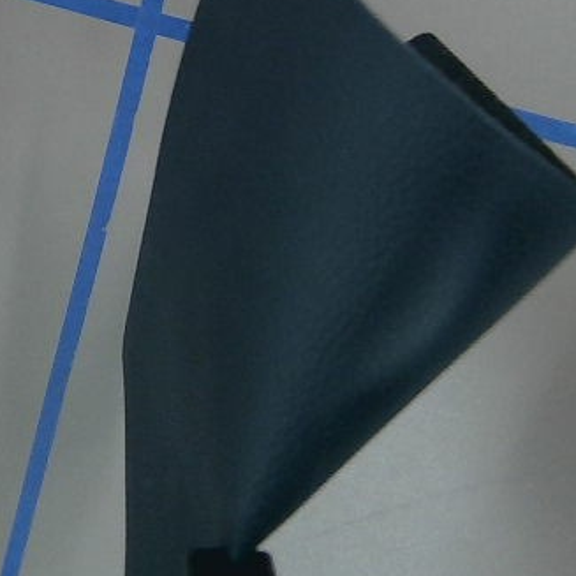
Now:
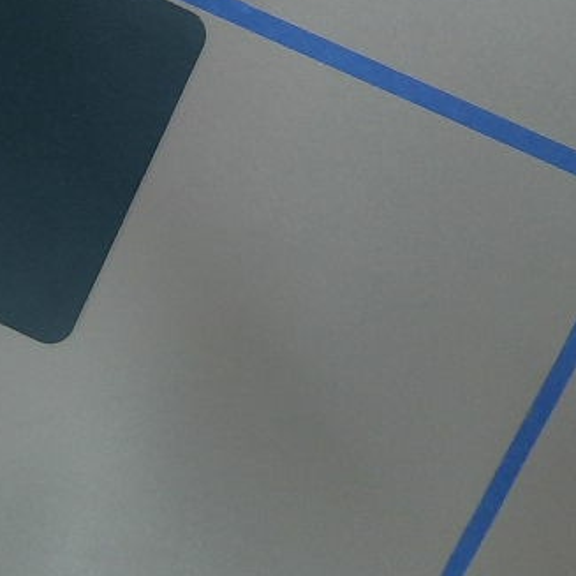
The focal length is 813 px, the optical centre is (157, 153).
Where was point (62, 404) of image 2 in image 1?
[413, 494]
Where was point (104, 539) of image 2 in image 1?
out of view
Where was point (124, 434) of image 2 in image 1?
[474, 515]
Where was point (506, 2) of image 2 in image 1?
out of view
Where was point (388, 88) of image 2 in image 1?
out of view
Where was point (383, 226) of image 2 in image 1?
out of view
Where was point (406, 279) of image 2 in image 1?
out of view
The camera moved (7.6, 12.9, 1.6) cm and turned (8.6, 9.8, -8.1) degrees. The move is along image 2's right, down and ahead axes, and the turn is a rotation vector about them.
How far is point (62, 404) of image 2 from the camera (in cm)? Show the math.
Match in image 1: (413, 494)
Lens distortion: small
Corrected for the turn = (413, 494) rotated by (-8.6, -9.8, 8.1) degrees = (220, 658)
Parallax in y = 658 − 404 = 254 px
Pixels from centre = 658 − 153 = 505 px
Depth = (focal length × move down − pixels from centre × move ahead) / parallax = (813 × 12.9 − 505 × 1.6) / 254 = (10487.7 − 808) / 254 = 9679.7 / 254 = 38.1 cm
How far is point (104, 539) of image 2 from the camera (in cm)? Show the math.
Match in image 1: out of view, so can't triangulate
Estimated depth ≈ 38.8 cm
